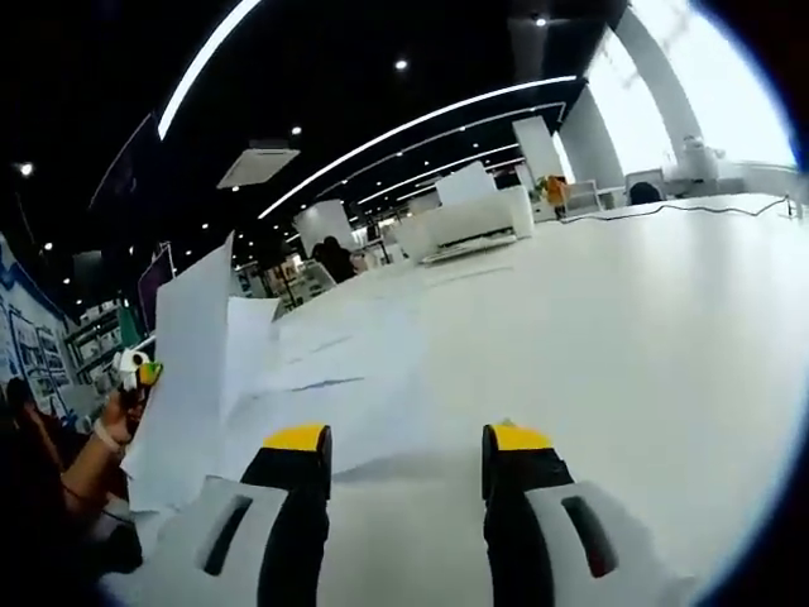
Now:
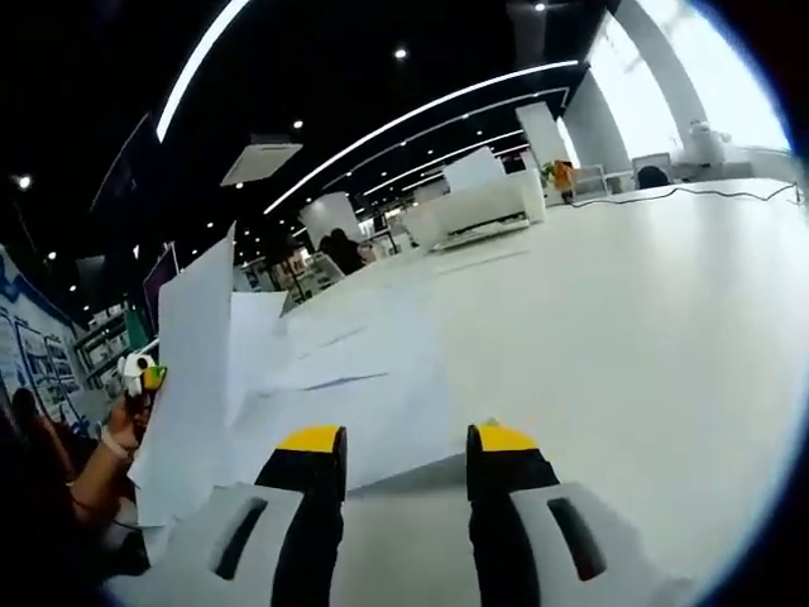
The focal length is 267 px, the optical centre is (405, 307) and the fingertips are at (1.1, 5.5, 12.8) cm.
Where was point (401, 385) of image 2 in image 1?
[386, 388]
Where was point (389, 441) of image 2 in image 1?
[369, 440]
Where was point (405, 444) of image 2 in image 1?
[385, 444]
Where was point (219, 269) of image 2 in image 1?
[216, 276]
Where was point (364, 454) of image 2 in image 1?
[346, 453]
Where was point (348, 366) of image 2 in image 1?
[335, 370]
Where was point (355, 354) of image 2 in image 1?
[344, 360]
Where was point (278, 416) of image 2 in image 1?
[268, 415]
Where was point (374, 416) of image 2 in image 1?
[359, 417]
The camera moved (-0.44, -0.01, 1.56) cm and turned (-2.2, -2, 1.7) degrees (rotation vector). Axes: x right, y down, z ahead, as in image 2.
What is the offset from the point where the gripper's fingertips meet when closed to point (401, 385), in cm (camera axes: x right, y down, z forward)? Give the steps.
Same point in image 1: (386, 388)
Lens distortion: small
With the camera's turn undone = (386, 388) rotated by (2.2, 2, -1.7) degrees = (398, 377)
Disparity in y = 377 - 385 = -8 px, too small to triangulate
Estimated depth: about 19.4 cm
Right of the camera = (x - centre x) * depth / focal length = (401 - 405) * 19.4 / 267 = -0.3 cm
Down from the camera = (y - centre y) * depth / focal length = (385 - 307) * 19.4 / 267 = 5.7 cm
From the fingertips = (right, down, depth) - fingertips = (-0.3, 5.7, 19.4) - (1.1, 5.5, 12.8) = (-1.4, 0.2, 6.6) cm
Between the fingers? no
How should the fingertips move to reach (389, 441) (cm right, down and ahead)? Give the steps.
Same point in image 1: (369, 440)
Lens distortion: small
With the camera's turn undone = (369, 440) rotated by (2.2, 2, -1.7) degrees = (383, 428)
Disparity in y = 428 - 441 = -13 px
Pixels from centre = 428 - 307 = 121 px
Depth = (focal length * move down - pixels from centre * move ahead) / disparity = (267 * (-0.01) - 121 * 1.56) / (-13) = (-2.67 - 188.76) / (-13) = -191.43 / (-13) = 14.7 cm
Right of the camera: about -0.9 cm
Down from the camera: about 8.1 cm
From the fingertips = (right, down, depth) - fingertips = (-0.9, 8.1, 14.7) - (1.1, 5.5, 12.8) = (-2.0, 2.6, 1.9) cm
Between the fingers? no
